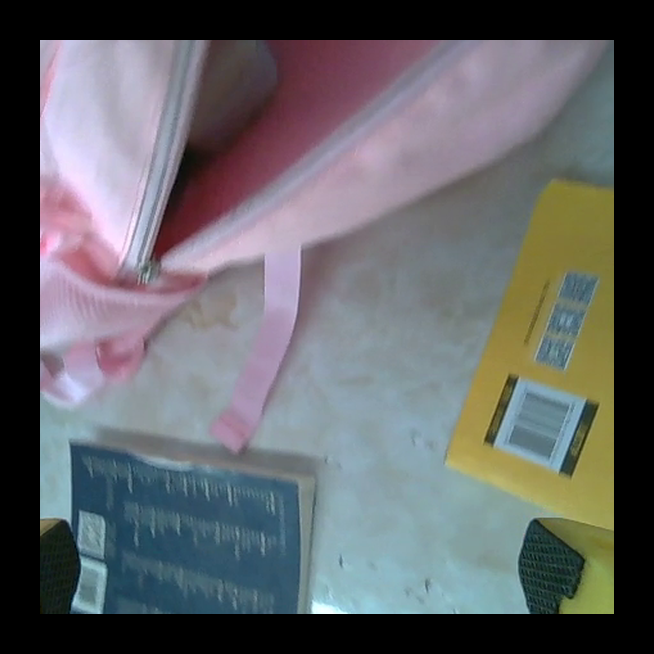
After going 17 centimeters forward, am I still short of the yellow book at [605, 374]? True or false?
false
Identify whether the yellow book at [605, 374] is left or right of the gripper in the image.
right
